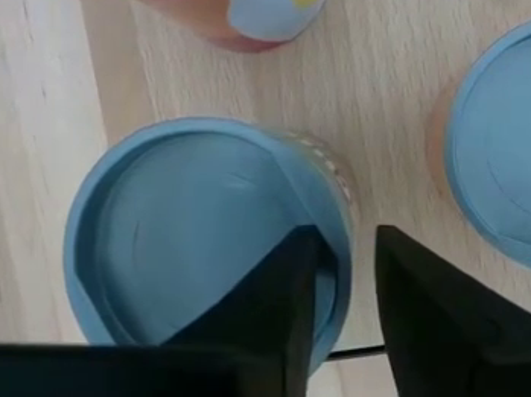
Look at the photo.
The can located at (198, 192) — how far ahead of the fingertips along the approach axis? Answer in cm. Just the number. 0.9
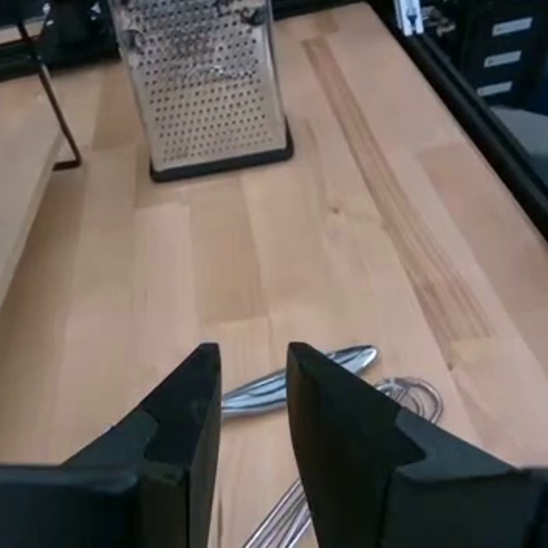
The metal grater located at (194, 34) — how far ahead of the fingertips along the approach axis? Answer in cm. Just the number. 30.0
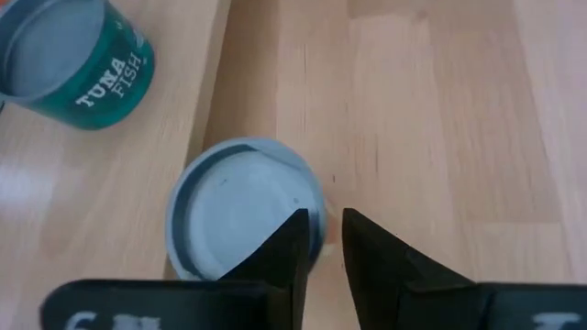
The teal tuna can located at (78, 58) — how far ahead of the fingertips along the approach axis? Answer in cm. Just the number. 3.8
